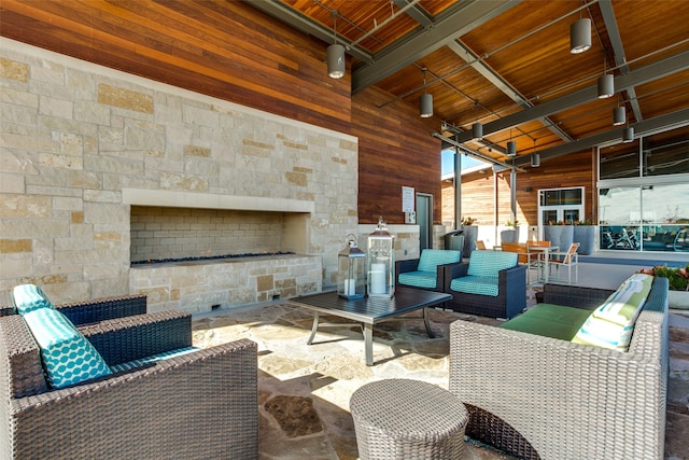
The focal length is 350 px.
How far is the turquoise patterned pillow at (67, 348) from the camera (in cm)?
121.2
